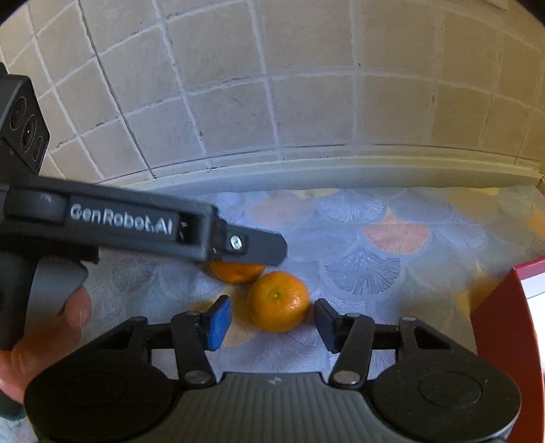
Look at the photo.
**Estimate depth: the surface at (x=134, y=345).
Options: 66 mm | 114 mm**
66 mm

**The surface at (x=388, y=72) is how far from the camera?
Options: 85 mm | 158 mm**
158 mm

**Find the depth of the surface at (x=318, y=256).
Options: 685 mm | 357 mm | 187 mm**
187 mm

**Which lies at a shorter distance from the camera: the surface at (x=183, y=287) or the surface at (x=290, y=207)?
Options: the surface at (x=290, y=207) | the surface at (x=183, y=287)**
the surface at (x=183, y=287)

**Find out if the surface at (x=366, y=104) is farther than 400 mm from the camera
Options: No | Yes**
No

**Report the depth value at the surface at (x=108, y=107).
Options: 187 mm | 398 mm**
187 mm

